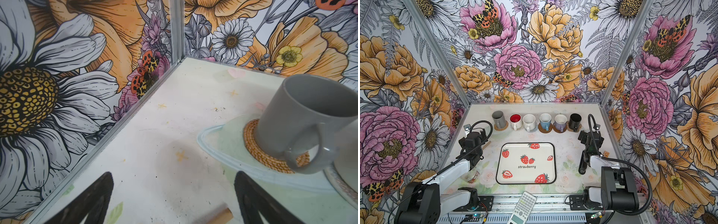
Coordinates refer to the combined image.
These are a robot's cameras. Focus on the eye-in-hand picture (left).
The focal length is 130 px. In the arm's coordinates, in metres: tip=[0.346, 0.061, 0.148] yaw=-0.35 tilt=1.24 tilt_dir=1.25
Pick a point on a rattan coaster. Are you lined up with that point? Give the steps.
Rattan coaster: at (251, 147)
Where the gripper would land if it went straight down: (179, 210)
Offset right in the picture: about 0.141 m
Offset up in the picture: about 0.087 m
Picture right, in the arm's axes = (cos(yaw), sin(yaw)) = (cos(-0.35), sin(-0.35)) = (0.939, -0.343)
Picture up, in the arm's axes = (-sin(yaw), cos(yaw)) = (0.343, 0.939)
Move = offset right * picture right + offset up * picture up = 0.141 * (0.939, -0.343) + 0.087 * (0.343, 0.939) = (0.162, 0.033) m
Target = tip + move = (0.346, 0.061) + (0.162, 0.033) = (0.508, 0.094) m
Distance to move = sqrt(0.162^2 + 0.033^2) = 0.165 m
Lined up (within 0.02 m)? 0.165 >= 0.02, so no
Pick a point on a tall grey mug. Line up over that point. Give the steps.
Tall grey mug: at (302, 120)
Where the gripper would land if it went straight down: (179, 210)
Offset right in the picture: about 0.156 m
Offset up in the picture: about 0.068 m
Picture right, in the arm's axes = (cos(yaw), sin(yaw)) = (cos(-0.35), sin(-0.35)) = (0.939, -0.343)
Picture up, in the arm's axes = (-sin(yaw), cos(yaw)) = (0.343, 0.939)
Move = offset right * picture right + offset up * picture up = 0.156 * (0.939, -0.343) + 0.068 * (0.343, 0.939) = (0.170, 0.010) m
Target = tip + move = (0.346, 0.061) + (0.170, 0.010) = (0.516, 0.071) m
Distance to move = sqrt(0.170^2 + 0.010^2) = 0.170 m
Lined up to begin with (within 0.02 m)? 0.170 >= 0.02, so no
